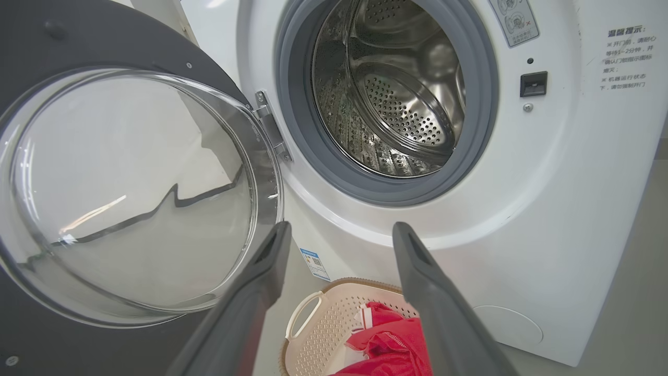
What's the range from the camera to the basket @ (x=318, y=324)?
=> 47.4 centimetres
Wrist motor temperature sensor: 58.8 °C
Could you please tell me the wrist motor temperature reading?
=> 58.8 °C
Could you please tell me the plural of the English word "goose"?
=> Geese
Estimate how far from the lens the surface at (x=357, y=327) is.
=> 48.8 centimetres
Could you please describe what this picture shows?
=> A gripper is in front of a white front-loading washing machine with its door open, and a beige basket holding red fabric sits below.
Now find how far the basket @ (x=318, y=324) is from the surface at (x=413, y=185).
=> 31.0 centimetres
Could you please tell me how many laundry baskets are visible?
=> There is one laundry basket.
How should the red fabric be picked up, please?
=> Pinch a loose fold and lift gently.
